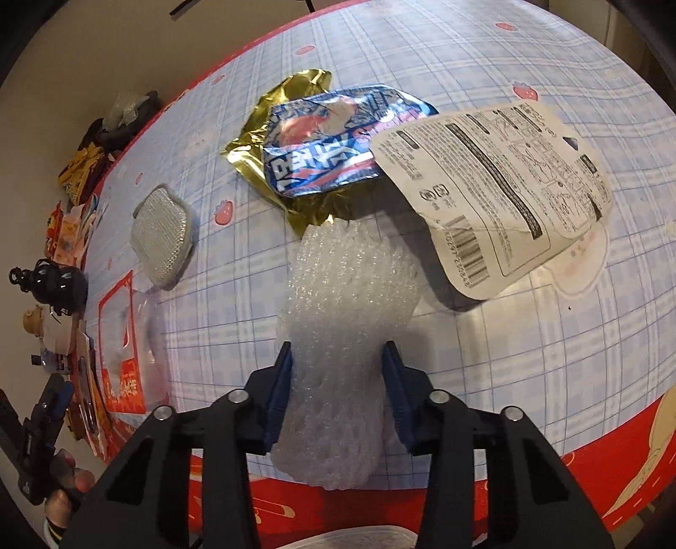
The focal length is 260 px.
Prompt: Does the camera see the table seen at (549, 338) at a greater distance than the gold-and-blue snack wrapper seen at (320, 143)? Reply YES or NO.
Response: NO.

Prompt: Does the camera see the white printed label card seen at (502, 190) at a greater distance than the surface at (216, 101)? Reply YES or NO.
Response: NO.

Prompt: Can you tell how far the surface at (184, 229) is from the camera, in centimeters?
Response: 21.7

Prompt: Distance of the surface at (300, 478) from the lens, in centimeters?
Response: 11.2

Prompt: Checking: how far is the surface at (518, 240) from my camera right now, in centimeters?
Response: 10.4

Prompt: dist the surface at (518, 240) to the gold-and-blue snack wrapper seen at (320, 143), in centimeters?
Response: 12.8

